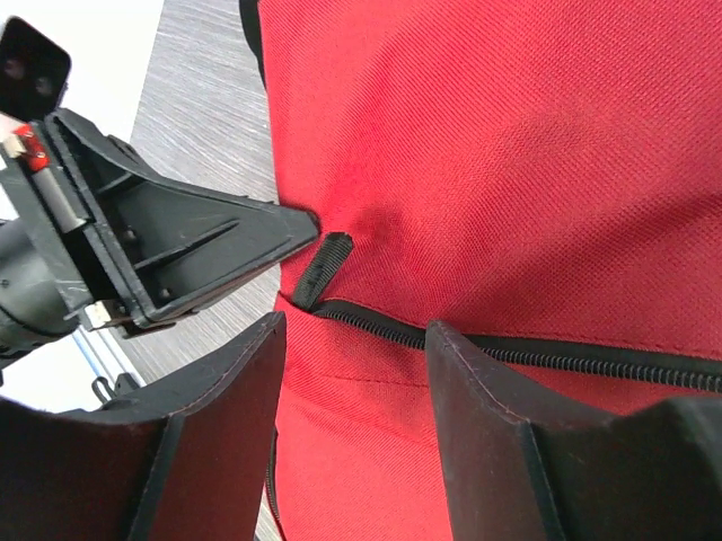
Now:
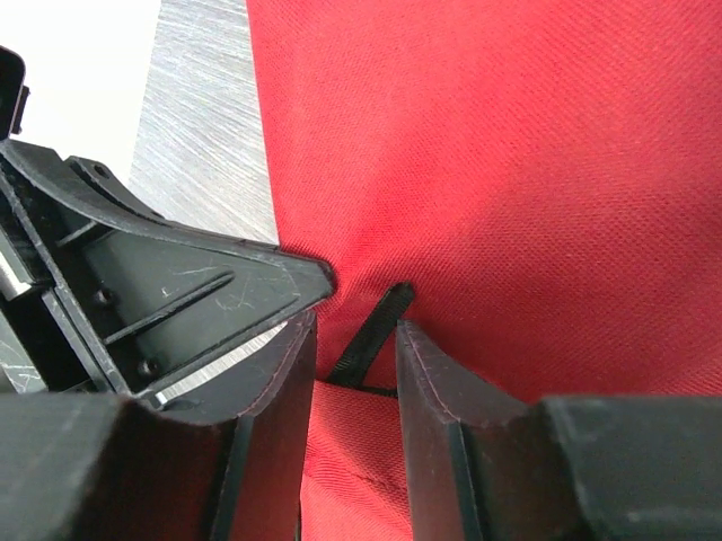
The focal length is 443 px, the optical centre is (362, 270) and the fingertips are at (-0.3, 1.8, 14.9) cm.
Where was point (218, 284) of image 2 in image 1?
[226, 227]
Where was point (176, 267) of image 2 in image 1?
[192, 214]
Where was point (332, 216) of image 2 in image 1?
[318, 178]
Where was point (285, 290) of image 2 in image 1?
[281, 232]
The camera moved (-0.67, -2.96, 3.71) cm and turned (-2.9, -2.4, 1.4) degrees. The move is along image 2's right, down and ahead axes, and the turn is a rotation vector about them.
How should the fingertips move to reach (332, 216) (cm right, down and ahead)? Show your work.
In image 1: (318, 178)
Lens distortion: small
Without the rotation = (318, 178) rotated by (2.9, 2.4, -1.4) degrees = (334, 156)
Parallax in y = 156 - 216 = -60 px
Pixels from centre = 156 - 270 = -114 px
Depth = (focal length · move down - pixels from centre · move ahead) / parallax = (443 · (-2.96) - (-114) · 3.71) / (-60) = (-1311.28 - (-422.94)) / (-60) = -888.34 / (-60) = 14.8 cm
Right of the camera = (x - centre x) · depth / focal length = (332 - 362) · 14.8 / 443 = -1.0 cm
Down from the camera = (y - centre y) · depth / focal length = (216 - 270) · 14.8 / 443 = -1.8 cm
Offset = (right, down, depth) - fingertips = (-1.0, -1.8, 14.8) - (-0.3, 1.8, 14.9) = (-0.7, -3.6, -0.1) cm
Would the fingertips close on that exact spot? no
